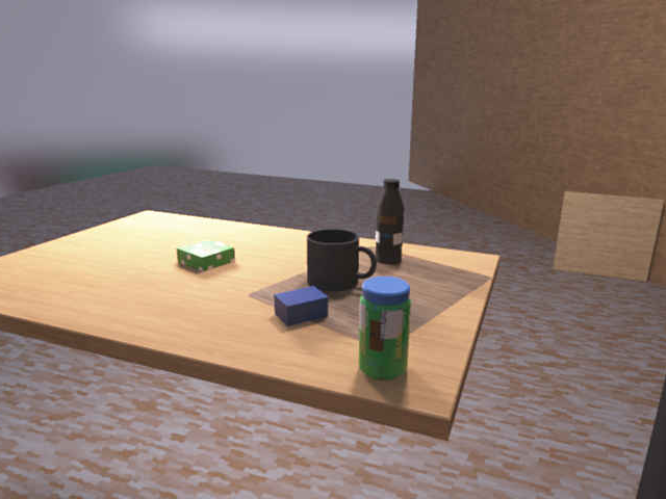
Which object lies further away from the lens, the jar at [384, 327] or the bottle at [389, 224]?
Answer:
bottle
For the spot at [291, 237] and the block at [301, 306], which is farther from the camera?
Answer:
spot at [291, 237]
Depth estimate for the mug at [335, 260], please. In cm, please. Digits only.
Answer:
82.7
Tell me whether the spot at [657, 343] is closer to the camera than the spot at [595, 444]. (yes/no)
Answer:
No.
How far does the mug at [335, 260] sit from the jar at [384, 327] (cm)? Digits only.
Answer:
27.4
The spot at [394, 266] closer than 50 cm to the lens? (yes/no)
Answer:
No.
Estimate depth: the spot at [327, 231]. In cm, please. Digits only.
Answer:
90.0
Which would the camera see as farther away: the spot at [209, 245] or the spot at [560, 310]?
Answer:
spot at [560, 310]
